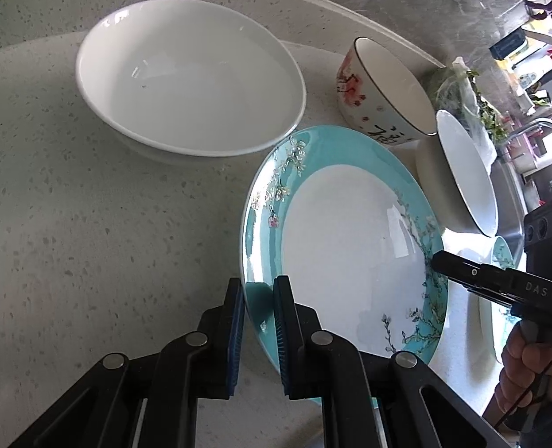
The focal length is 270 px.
**Camera-to-large white bowl at [188, 74] range?**
6.6in

**I'd like to know the distance between the spot at [131, 213] and the teal-rimmed floral plate at [347, 251].**
5.5in

**At which pixel can you see a speckled counter, and how far away, in inches?**
[46, 220], 4.5in

